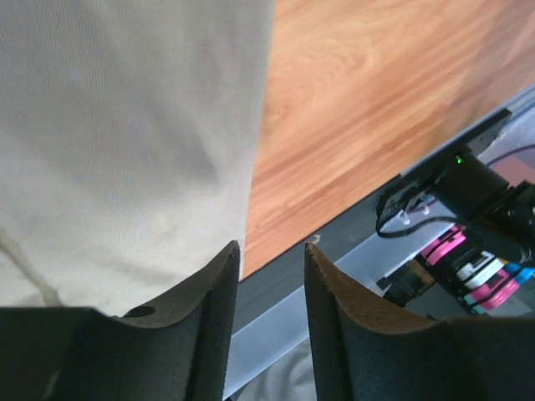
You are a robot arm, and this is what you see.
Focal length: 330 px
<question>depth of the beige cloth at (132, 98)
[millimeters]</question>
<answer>That's 112 mm.</answer>
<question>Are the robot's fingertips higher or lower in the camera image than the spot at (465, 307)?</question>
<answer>In the camera image, the robot's fingertips appear higher than the spot at (465, 307).</answer>
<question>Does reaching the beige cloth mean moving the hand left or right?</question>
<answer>My answer: left.</answer>
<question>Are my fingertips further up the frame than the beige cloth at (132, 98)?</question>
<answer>No.</answer>
